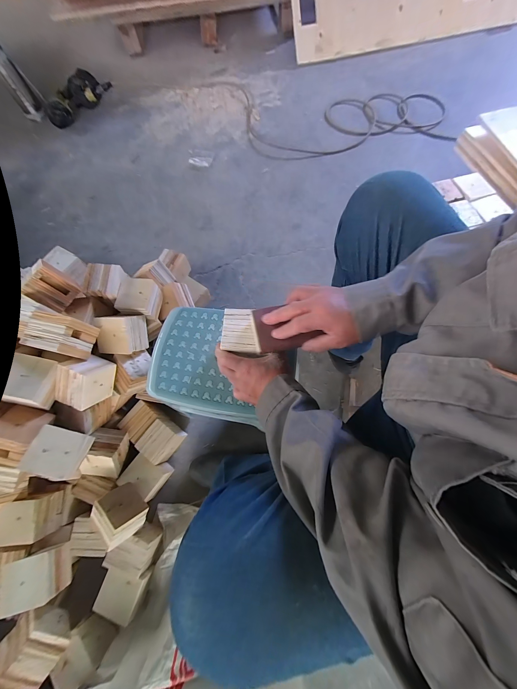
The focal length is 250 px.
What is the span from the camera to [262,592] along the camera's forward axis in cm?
23.5

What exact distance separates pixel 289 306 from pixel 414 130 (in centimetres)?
141.1

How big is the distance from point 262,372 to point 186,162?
1.219 meters

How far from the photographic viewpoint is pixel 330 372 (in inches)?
32.01

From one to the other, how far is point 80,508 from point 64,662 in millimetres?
313

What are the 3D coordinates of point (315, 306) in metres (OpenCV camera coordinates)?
(0.083, -0.055, 0.364)

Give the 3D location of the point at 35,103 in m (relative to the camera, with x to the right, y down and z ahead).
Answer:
(-1.145, -1.237, 1.283)

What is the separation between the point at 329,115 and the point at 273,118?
0.276 meters

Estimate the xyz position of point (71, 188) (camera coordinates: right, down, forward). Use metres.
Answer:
(-0.866, -0.724, 1.155)

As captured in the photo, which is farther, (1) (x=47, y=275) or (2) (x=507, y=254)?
(1) (x=47, y=275)

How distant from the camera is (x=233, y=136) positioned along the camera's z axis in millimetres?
1230

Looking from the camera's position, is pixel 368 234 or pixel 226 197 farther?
pixel 226 197

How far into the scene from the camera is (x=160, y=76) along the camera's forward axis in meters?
1.531

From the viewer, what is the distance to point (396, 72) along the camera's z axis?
1338 millimetres

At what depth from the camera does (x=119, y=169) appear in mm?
1175

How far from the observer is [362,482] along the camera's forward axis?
0.794 ft

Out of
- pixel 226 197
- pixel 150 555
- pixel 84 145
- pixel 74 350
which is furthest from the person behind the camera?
pixel 84 145

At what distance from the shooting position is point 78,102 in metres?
1.256

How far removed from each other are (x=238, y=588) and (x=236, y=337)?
0.321 m

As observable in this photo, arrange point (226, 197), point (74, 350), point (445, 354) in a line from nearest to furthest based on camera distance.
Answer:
point (445, 354), point (74, 350), point (226, 197)

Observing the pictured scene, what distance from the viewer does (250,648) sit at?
0.218 m

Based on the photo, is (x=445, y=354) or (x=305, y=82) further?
(x=305, y=82)

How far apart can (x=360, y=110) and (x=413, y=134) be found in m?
0.291
